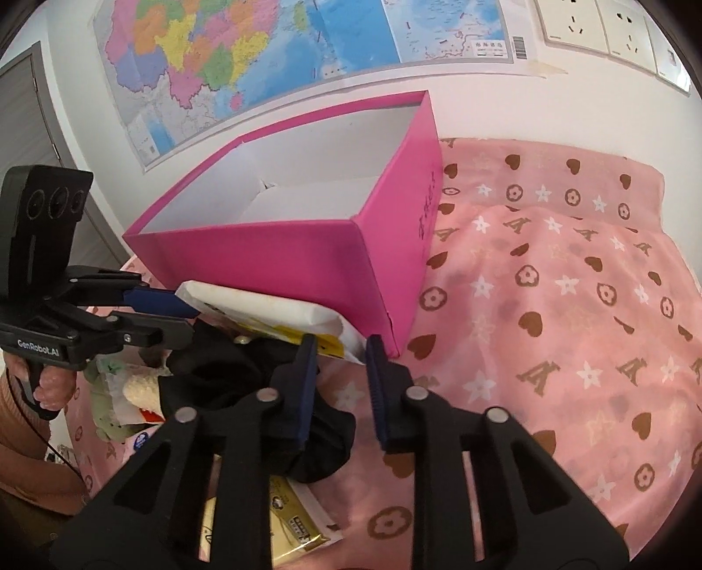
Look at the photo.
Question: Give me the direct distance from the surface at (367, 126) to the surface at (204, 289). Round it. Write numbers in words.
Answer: ten inches

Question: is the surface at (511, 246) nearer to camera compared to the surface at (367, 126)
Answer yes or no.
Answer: yes

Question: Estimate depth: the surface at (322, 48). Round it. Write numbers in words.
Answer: ten inches

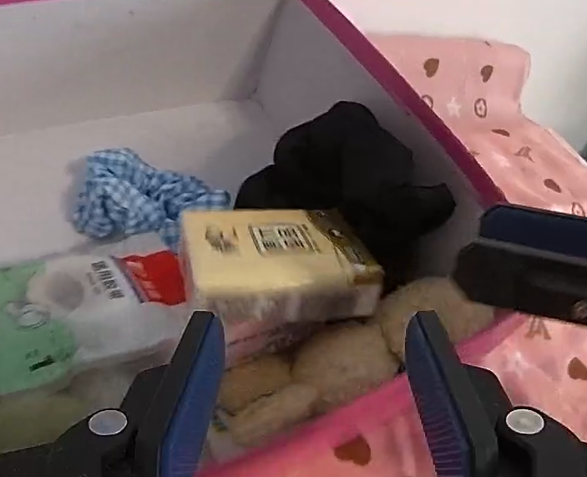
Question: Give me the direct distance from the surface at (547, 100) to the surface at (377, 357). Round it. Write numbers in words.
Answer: twenty-three inches

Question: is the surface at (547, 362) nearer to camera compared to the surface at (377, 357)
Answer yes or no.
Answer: no

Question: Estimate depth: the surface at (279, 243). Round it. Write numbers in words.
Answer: eight inches

